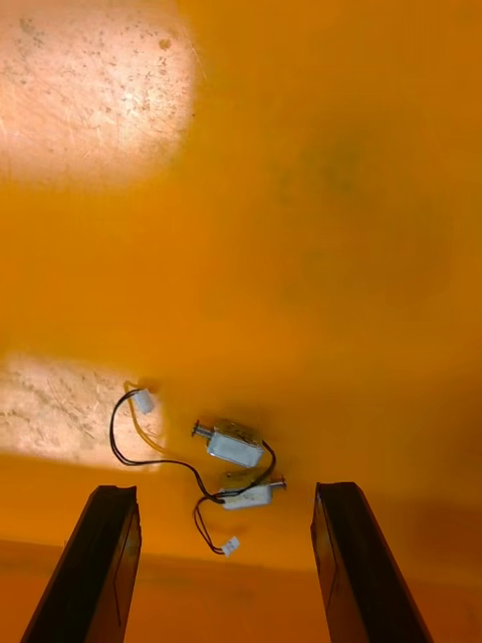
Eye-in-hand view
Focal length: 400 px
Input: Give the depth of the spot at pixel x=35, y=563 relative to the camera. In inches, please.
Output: approximately 7.2 in
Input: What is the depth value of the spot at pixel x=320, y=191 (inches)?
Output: approximately 5.1 in
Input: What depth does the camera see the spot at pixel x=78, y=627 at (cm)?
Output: approximately 6.5 cm
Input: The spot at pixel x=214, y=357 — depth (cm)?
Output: approximately 15.1 cm
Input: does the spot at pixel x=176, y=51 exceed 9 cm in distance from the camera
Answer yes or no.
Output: yes
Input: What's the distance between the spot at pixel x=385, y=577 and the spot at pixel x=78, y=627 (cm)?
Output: approximately 5.5 cm
